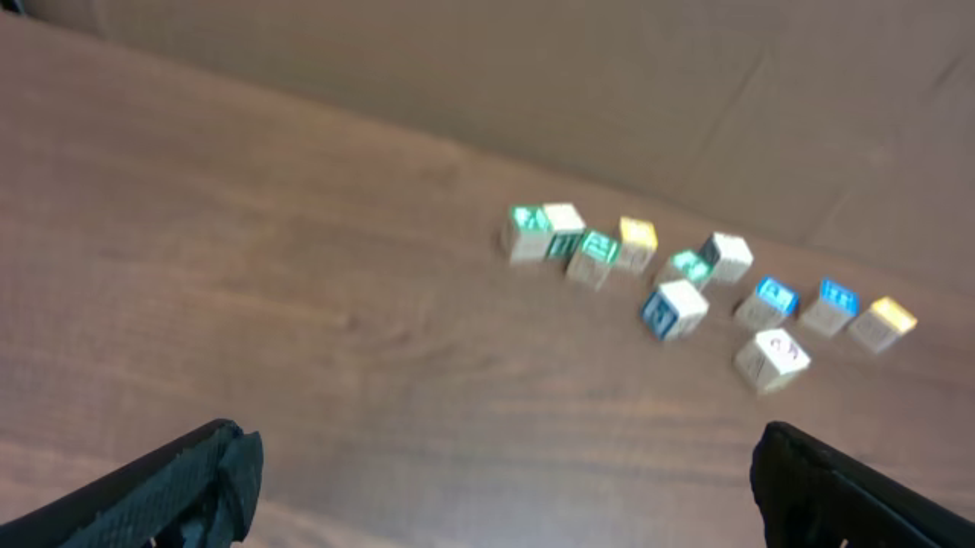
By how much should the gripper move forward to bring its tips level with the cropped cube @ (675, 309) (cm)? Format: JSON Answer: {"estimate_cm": 23.9}
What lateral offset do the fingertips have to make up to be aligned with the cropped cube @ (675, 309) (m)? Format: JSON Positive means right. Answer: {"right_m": 0.134}
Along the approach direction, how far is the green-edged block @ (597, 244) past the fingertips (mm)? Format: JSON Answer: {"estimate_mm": 289}
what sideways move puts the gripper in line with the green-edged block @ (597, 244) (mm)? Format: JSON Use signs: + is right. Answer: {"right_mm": 85}
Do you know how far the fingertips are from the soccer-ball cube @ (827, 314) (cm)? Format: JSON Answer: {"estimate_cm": 42.7}
